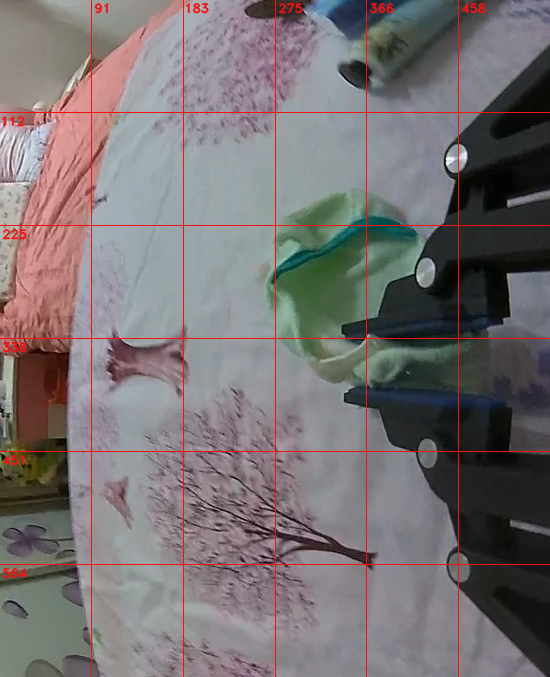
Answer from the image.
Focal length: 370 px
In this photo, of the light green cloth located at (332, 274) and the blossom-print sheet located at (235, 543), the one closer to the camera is the light green cloth.
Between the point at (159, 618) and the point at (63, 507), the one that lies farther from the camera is the point at (63, 507).
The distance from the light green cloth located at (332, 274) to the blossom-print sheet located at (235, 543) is 13 cm.
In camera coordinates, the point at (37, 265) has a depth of 123 cm.
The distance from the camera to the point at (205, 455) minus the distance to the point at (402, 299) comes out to 9 cm.
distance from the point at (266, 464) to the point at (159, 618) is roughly 16 cm
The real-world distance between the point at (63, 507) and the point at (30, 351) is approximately 99 cm.
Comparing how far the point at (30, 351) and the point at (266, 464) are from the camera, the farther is the point at (30, 351).
